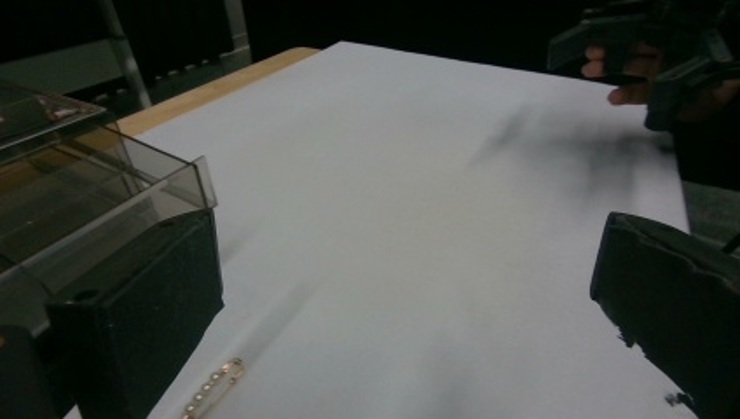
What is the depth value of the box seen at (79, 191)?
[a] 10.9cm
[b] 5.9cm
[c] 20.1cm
c
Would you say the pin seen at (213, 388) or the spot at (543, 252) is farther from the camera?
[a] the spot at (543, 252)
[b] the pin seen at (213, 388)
a
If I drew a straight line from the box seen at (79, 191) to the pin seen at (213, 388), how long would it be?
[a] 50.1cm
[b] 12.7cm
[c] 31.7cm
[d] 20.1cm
b
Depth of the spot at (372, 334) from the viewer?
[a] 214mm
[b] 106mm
a
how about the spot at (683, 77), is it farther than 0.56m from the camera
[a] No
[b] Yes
a
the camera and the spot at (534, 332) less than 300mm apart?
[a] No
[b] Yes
b
